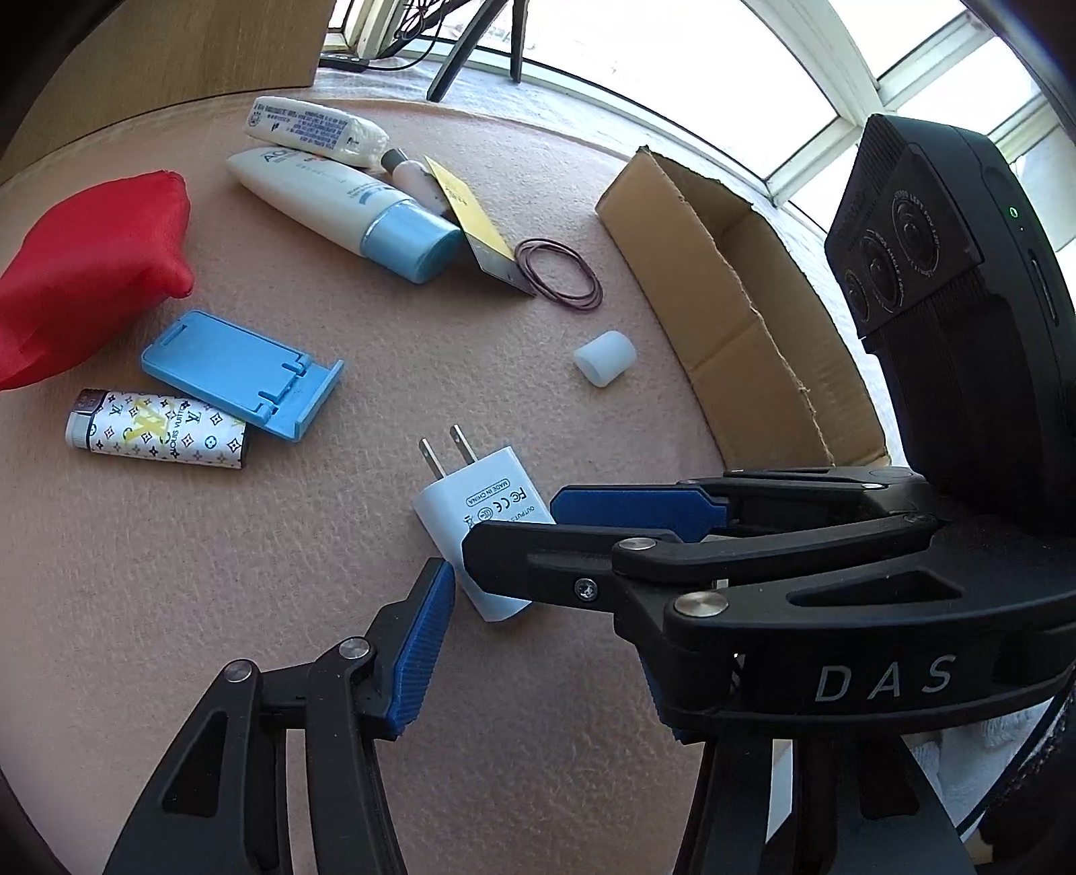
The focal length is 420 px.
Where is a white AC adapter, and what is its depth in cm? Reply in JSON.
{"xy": [491, 487], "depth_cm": 14.5}
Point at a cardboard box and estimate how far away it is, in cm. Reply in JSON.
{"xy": [775, 377], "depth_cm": 18.9}
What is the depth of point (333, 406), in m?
0.141
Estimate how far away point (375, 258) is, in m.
0.155
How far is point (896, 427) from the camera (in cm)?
56.0
